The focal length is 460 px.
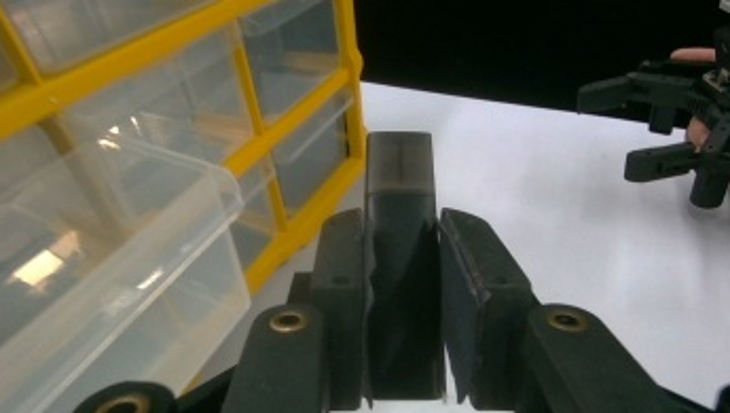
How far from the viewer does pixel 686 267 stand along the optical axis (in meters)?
0.369

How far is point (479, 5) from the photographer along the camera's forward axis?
2.928ft

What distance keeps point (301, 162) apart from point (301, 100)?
0.180 feet

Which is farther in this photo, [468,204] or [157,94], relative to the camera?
[468,204]

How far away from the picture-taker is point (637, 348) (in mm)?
319

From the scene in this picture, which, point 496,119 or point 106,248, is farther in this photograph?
point 496,119

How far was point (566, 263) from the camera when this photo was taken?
382 millimetres

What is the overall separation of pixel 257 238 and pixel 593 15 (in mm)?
774

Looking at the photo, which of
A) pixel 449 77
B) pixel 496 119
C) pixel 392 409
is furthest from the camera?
pixel 449 77

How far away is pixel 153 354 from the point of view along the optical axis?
0.177 metres

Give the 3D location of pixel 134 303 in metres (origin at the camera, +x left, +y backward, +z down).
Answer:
(0.071, -0.139, 0.030)

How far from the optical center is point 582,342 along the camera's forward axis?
6.5 cm

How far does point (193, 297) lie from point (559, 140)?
44.9cm

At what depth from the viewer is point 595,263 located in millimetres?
380

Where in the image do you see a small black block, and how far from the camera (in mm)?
(398, 253), 92 mm

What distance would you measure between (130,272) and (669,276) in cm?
38.9

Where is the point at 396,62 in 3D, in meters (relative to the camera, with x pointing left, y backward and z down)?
(-0.069, -1.016, -0.314)

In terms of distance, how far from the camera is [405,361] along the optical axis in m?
0.087
